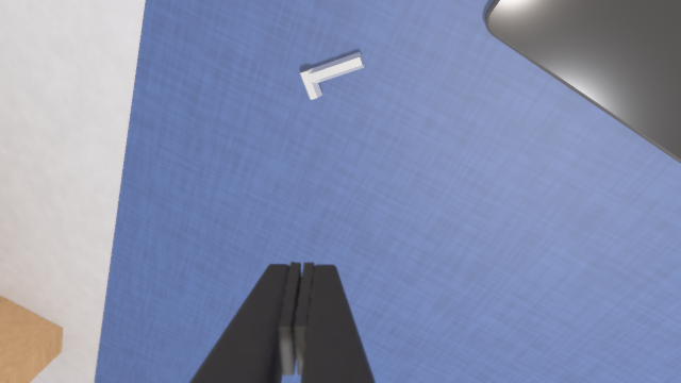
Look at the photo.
When the phone at (x=605, y=56) and the hex key at (x=330, y=72) are compared by distance to the camera, the closer is the phone.
The depth of pixel (x=252, y=135) is 32 cm.
Measured from the camera, pixel (x=18, y=243) sits behind pixel (x=585, y=43) by 164 cm.
Of pixel (x=35, y=61) and pixel (x=158, y=284), the one farther from the camera is pixel (x=35, y=61).
In camera coordinates, pixel (x=54, y=253) has a depth of 185 cm.
